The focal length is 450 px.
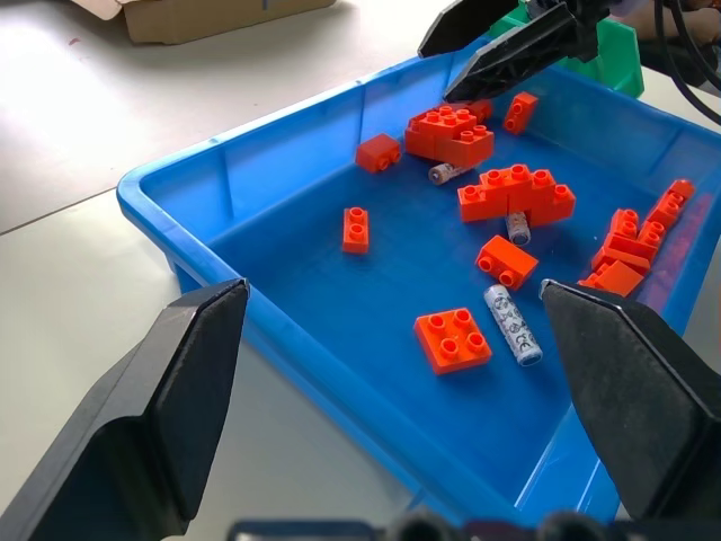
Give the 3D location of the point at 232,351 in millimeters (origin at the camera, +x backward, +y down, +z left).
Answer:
(-92, 17, 27)

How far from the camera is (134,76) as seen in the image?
37.2 centimetres

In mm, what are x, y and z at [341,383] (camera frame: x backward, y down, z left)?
(-145, 37, 6)

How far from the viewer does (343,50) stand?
0.47m

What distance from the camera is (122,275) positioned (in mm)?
232

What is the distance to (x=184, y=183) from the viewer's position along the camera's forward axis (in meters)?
0.22

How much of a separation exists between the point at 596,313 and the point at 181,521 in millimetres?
79

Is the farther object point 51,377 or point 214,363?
point 51,377

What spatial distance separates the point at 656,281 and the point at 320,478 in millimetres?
201

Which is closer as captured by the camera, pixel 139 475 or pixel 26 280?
pixel 139 475

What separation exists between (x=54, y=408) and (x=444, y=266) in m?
0.20

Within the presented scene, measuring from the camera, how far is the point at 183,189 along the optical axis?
21.8 centimetres

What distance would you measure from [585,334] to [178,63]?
423 mm

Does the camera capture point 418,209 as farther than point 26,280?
Yes

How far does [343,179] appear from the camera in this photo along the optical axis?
305 millimetres

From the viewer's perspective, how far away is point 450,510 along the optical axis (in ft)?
0.42

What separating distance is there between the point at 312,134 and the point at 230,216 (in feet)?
0.23

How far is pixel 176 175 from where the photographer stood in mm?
212

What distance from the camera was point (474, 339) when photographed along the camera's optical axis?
0.22 meters

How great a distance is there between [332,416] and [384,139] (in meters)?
0.20

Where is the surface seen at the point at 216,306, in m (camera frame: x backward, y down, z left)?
(-0.083, 0.007, 0.027)

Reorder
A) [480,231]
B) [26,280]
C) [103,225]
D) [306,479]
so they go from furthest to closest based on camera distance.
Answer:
[480,231], [103,225], [26,280], [306,479]

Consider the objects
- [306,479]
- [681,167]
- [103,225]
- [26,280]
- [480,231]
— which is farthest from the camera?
[681,167]
